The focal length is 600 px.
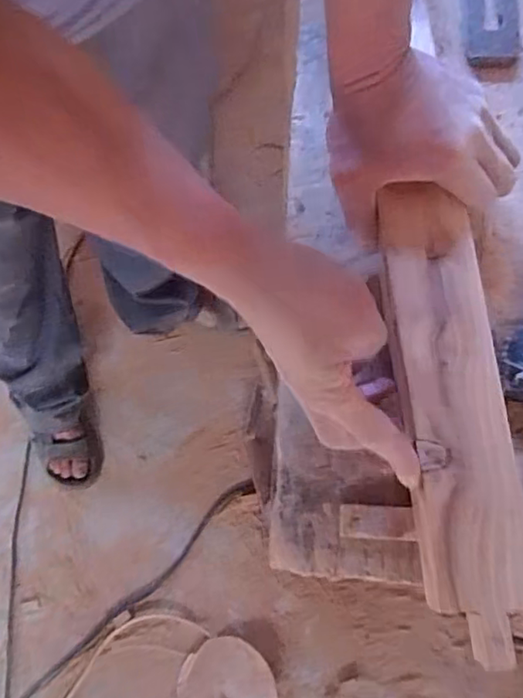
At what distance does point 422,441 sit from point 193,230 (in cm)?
18.7

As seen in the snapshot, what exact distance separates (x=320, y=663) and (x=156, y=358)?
1.992 feet

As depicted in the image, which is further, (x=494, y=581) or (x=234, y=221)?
(x=494, y=581)

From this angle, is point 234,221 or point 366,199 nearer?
point 234,221

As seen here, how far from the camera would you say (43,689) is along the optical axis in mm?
995

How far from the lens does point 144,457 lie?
3.657 ft

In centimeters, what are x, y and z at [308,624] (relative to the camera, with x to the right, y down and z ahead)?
(8.1, 47.0, 102.0)

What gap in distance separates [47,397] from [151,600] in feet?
1.298

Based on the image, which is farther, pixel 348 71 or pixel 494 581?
pixel 348 71

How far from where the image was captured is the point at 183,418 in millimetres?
1126

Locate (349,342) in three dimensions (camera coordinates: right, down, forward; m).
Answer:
(0.046, -0.003, 0.314)

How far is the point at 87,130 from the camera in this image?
0.930 feet

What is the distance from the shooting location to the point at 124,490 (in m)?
1.099

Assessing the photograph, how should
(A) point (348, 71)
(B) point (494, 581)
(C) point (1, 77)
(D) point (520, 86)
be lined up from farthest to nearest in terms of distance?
(D) point (520, 86) → (A) point (348, 71) → (B) point (494, 581) → (C) point (1, 77)

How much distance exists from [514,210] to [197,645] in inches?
34.73

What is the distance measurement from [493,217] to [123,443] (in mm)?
833

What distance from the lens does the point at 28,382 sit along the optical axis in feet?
3.269

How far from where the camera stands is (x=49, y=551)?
1.072 metres

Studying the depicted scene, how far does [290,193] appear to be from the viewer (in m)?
0.489

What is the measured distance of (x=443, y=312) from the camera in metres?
0.390

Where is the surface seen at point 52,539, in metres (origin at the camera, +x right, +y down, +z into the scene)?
(-0.378, 0.345, 1.077)

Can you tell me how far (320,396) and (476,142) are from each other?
0.200m

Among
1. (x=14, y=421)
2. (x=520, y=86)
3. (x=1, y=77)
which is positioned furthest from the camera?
(x=14, y=421)
